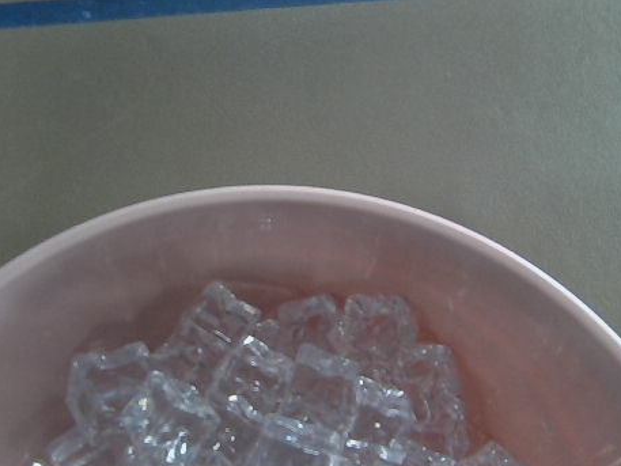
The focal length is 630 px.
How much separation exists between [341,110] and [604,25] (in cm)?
10.7

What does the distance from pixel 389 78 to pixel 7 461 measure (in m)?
0.19

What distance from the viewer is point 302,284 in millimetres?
186

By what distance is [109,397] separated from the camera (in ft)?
0.61

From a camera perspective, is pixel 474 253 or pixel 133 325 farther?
pixel 133 325

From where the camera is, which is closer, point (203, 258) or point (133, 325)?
point (203, 258)

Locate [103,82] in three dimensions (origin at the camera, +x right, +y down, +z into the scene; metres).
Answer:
(-0.079, -0.058, 0.240)

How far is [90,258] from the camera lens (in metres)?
0.14

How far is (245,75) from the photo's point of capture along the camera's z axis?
0.24 meters

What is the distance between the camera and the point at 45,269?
0.446ft

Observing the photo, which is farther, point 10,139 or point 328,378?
point 10,139

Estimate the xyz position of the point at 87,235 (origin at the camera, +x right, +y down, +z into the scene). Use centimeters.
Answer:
(-4.8, 0.1, 13.3)

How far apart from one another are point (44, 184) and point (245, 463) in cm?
13.1

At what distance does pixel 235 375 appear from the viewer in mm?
186

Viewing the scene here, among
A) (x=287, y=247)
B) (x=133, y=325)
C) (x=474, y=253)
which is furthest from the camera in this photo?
(x=133, y=325)

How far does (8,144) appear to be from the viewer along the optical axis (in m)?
0.24

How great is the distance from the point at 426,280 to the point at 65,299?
0.298 ft

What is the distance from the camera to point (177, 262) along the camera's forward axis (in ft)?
0.53

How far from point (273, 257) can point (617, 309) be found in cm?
14.3

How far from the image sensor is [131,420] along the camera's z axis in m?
0.18

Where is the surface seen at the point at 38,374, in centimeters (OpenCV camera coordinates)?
(-7.7, 4.0, 17.3)

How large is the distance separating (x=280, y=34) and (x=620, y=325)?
16.8 cm

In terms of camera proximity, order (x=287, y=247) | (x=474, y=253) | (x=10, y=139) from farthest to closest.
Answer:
(x=10, y=139), (x=287, y=247), (x=474, y=253)
